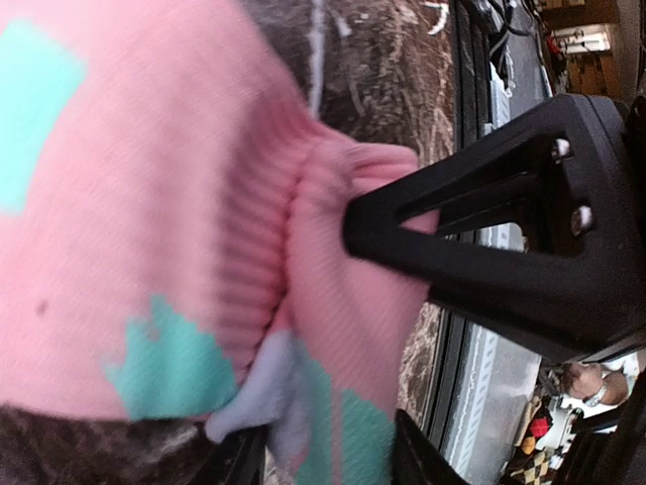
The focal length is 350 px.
Which is closer: the surface at [549, 281], the surface at [378, 304]? -> surface at [549, 281]
Could you check which is nearer to the camera, the surface at [557, 136] or the surface at [381, 125]? -> surface at [557, 136]
closer one? the surface at [55, 126] / the surface at [287, 57] -> surface at [55, 126]
